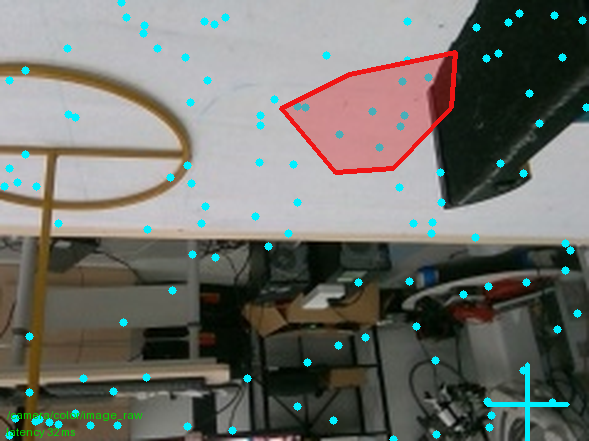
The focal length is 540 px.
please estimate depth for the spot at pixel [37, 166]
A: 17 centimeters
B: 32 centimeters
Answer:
B
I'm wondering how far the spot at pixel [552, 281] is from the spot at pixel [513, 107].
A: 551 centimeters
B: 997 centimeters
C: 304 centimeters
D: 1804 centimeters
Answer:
C
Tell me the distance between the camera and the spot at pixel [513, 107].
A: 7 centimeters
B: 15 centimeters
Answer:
A
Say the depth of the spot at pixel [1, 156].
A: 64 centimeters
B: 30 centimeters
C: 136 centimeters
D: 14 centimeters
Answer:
B
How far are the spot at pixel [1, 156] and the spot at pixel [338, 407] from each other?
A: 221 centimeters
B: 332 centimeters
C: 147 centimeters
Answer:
B
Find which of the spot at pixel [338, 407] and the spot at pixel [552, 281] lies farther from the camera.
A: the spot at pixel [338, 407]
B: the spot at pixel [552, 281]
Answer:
A
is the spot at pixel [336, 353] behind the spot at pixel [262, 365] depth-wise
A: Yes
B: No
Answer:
A
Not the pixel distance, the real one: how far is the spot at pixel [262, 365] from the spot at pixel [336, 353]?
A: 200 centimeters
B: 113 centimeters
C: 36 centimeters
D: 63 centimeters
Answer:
D
